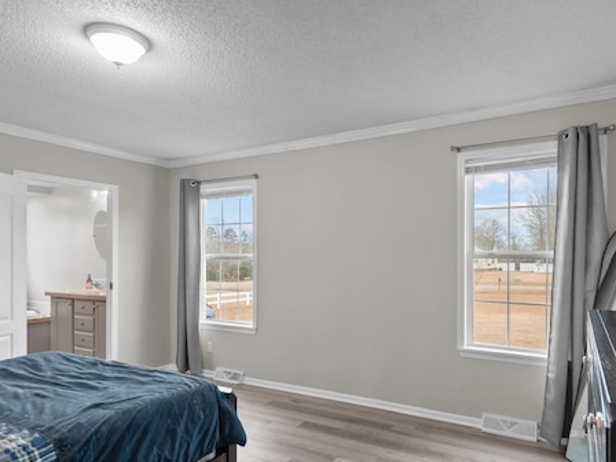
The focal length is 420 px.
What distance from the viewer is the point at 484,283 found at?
3204mm

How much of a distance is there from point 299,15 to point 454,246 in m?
2.05

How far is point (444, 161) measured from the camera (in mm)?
3356

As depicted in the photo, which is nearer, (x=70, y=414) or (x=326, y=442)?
(x=70, y=414)

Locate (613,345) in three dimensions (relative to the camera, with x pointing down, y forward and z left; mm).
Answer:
(280, 931, -747)

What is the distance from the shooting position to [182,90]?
307 centimetres

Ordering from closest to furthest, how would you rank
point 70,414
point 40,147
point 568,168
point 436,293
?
point 70,414 < point 568,168 < point 436,293 < point 40,147

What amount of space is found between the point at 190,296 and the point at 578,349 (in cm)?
384

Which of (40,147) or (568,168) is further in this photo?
(40,147)

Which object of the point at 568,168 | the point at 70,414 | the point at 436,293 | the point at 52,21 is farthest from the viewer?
the point at 436,293

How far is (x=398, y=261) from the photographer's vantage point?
3.55 metres

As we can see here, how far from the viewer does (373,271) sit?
369 cm

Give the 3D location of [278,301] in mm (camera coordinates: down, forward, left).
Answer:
(723, 4293, 282)

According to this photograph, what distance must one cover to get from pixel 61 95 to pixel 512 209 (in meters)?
3.37

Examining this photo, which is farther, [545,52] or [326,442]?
[326,442]

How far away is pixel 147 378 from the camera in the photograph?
2.34m

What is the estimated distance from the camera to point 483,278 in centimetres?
321

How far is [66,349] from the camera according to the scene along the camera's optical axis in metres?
5.28

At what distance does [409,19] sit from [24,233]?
11.9 feet

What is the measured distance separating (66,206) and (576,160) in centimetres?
619

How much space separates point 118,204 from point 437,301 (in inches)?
138

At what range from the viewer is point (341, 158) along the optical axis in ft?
12.9

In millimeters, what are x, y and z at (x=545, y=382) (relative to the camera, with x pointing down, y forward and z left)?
(1104, 2815, -1723)
